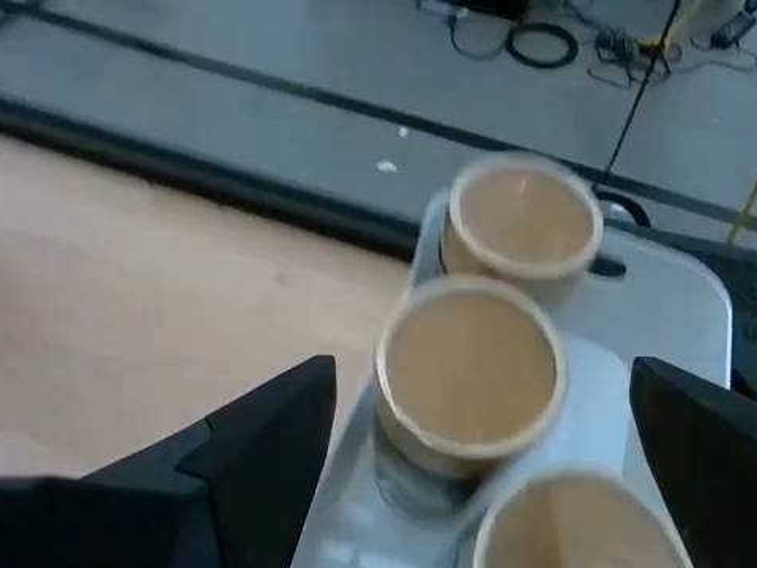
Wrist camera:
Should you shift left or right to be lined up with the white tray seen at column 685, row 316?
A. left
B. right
B
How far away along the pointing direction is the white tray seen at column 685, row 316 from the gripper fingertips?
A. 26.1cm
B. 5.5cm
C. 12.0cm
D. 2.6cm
C
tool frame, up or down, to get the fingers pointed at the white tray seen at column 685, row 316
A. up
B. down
B
